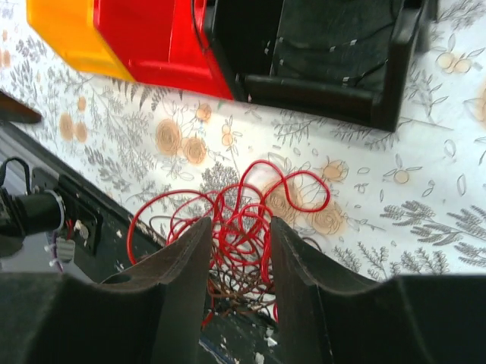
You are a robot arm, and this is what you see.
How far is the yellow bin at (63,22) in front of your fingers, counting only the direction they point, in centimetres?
It's 26.1 cm.

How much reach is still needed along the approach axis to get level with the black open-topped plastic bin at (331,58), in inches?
Around 5.1 in forward.

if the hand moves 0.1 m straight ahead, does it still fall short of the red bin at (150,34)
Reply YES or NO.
YES

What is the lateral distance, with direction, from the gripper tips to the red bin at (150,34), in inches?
That's 3.4 in to the left.

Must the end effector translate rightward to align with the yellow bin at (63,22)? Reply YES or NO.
NO

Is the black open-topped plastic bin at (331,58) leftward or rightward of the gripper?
The black open-topped plastic bin at (331,58)? right.

